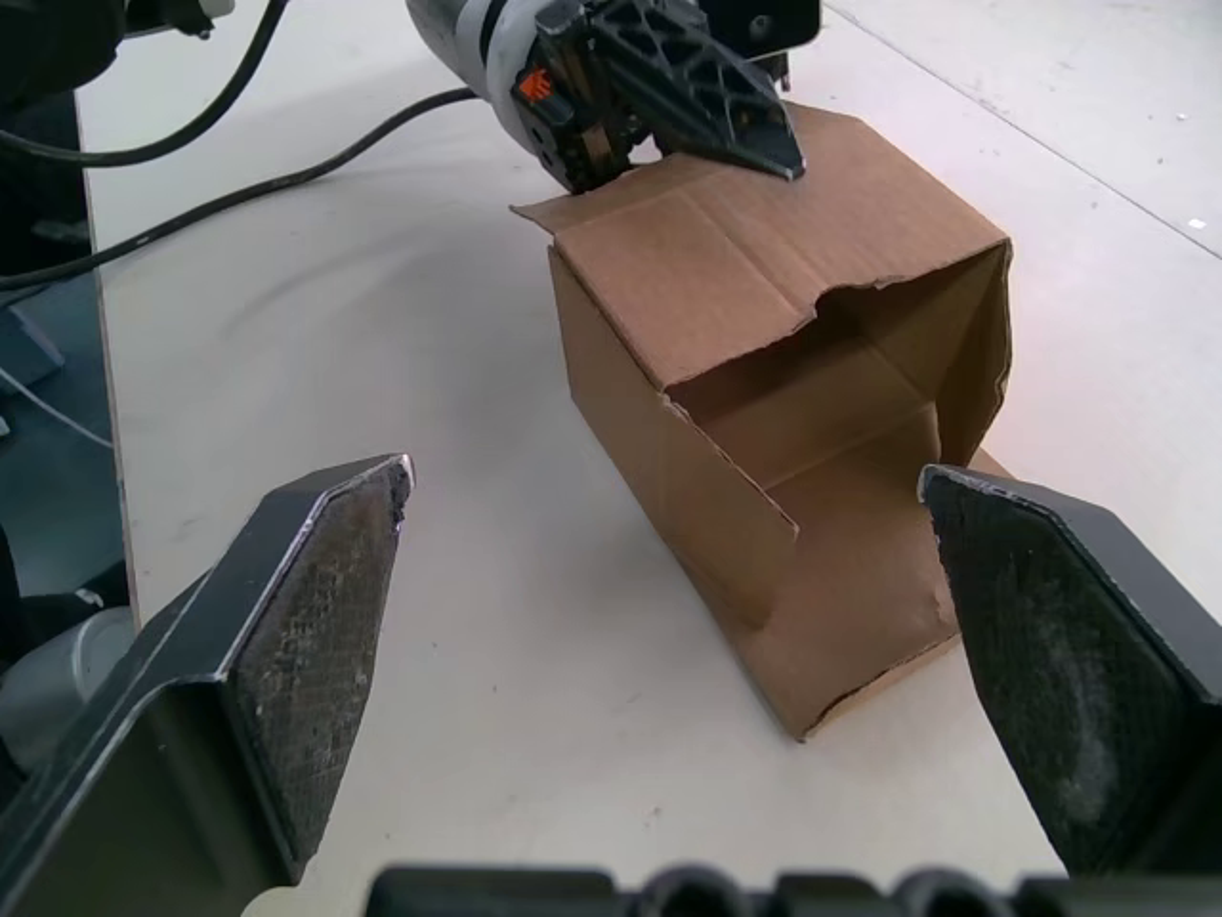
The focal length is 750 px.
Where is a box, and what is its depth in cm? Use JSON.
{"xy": [757, 329], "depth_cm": 17.6}
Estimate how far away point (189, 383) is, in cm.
28.8
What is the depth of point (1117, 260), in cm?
28.0
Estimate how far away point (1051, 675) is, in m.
0.07
